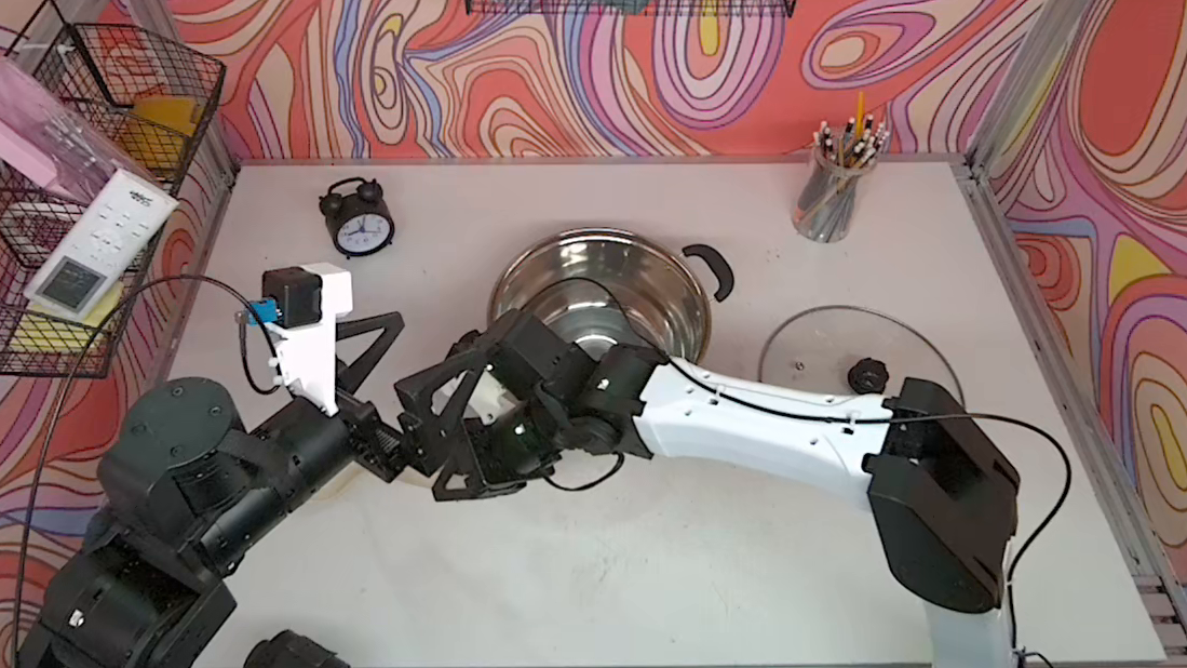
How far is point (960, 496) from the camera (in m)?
0.510
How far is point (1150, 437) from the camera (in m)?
0.910
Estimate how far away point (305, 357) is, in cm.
49.2
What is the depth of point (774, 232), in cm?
115.5
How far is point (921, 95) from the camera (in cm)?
118.7
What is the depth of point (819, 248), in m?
1.131
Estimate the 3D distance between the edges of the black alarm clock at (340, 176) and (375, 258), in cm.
12.5
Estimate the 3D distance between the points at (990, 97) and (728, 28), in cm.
43.2
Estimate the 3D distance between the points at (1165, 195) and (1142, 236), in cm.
5.9
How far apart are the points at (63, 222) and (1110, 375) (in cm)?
117.9
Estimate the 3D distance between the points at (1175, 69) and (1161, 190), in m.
0.133
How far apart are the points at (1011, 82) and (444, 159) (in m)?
0.857
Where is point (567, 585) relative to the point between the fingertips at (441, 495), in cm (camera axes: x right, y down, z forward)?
12.4, 11.4, 5.8
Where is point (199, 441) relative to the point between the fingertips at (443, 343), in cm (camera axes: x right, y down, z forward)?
-9.9, 2.7, -17.9
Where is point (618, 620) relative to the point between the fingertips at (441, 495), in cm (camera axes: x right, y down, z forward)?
17.7, 14.5, 4.5
